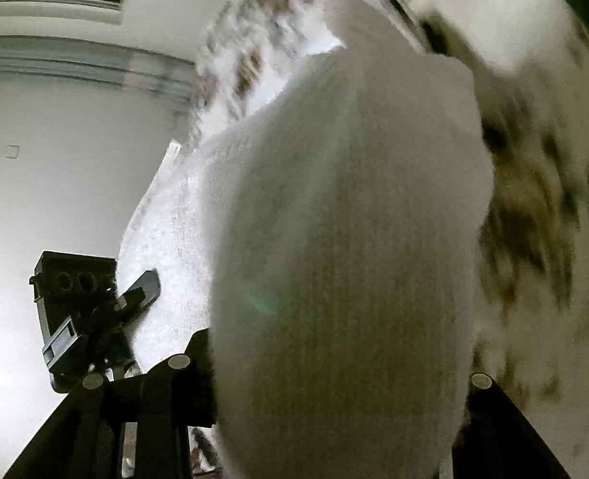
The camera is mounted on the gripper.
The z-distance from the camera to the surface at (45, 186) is 47.9in.
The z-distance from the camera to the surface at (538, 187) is 8.4in.
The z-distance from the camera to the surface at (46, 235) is 50.2in.
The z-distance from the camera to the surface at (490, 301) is 10.0in.
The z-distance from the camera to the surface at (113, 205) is 59.2in.
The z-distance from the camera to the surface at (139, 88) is 53.7in.
